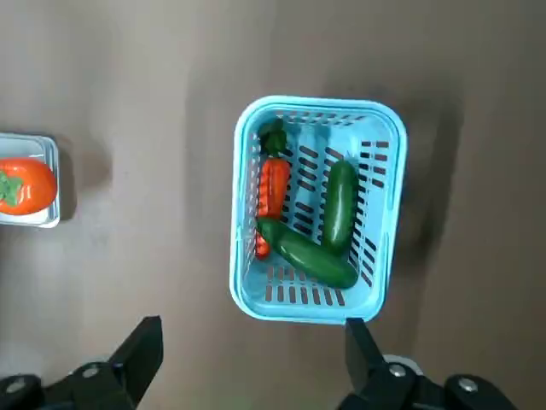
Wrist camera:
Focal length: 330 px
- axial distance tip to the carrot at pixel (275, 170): 13.9 inches
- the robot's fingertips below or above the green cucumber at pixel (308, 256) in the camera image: below
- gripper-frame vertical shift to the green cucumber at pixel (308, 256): down: 2.2 inches
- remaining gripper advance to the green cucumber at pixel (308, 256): 12.6 inches
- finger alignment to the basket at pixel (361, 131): right: 5.5 inches, up: 5.0 inches
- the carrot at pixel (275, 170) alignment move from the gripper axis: right: 0.4 inches, up: 2.7 inches
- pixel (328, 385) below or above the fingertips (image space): below
